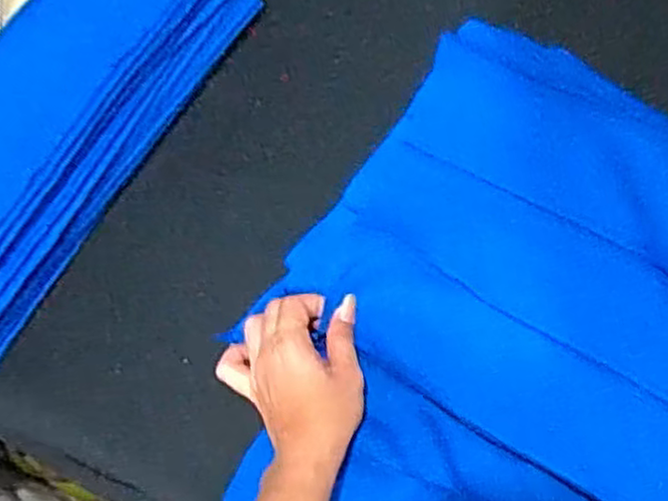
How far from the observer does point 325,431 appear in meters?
0.491

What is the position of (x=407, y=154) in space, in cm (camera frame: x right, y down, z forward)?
(6.5, -7.7, 58.8)

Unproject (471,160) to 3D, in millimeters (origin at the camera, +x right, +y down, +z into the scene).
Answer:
(118, -75, 583)

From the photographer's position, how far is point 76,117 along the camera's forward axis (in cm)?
63.5

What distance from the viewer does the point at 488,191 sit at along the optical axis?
0.572 meters

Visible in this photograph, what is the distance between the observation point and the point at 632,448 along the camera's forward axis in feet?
1.606

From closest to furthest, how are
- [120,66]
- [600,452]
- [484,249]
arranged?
[600,452], [484,249], [120,66]

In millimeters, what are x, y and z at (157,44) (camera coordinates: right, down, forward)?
(-131, -161, 651)

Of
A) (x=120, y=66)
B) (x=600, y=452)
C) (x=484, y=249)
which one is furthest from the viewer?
(x=120, y=66)

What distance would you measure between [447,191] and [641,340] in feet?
0.656

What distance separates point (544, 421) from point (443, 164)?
0.748ft

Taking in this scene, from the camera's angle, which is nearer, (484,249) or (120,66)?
(484,249)

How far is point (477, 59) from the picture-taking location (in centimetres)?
61.8

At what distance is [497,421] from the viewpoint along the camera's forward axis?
1.729ft

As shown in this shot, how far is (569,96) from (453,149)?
0.114 meters

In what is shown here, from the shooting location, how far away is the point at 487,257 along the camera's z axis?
0.554 meters

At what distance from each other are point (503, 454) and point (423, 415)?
7.3 cm

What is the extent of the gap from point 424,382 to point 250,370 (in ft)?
0.441

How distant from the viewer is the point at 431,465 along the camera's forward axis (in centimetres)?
53.1

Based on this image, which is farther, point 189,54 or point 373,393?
point 189,54

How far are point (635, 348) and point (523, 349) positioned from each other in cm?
9.1

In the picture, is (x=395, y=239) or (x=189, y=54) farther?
(x=189, y=54)

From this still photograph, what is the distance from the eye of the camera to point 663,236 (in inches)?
20.64
